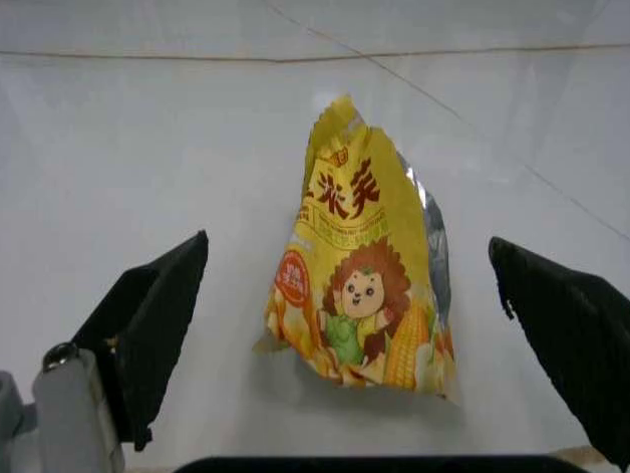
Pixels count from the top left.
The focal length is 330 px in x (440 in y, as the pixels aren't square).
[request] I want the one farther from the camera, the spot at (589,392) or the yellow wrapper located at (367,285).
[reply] The yellow wrapper located at (367,285).
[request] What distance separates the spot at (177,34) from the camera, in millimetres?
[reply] 376mm.
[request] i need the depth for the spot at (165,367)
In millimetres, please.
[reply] 87mm.
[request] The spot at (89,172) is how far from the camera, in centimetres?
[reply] 22.3cm.
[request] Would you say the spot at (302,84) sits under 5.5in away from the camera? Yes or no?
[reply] No.
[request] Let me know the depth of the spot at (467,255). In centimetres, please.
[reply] 16.9cm.
